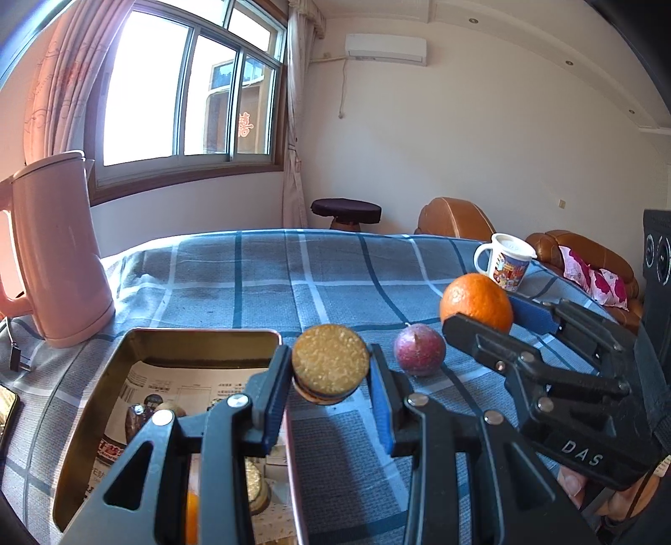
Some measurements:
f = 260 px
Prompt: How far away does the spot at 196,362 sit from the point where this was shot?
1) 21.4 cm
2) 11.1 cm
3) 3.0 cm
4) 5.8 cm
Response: 1

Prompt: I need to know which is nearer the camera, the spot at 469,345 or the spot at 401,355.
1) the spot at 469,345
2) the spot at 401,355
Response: 1

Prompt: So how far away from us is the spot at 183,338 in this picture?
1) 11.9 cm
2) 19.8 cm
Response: 2

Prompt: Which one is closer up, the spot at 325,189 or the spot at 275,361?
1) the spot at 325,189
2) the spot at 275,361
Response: 2

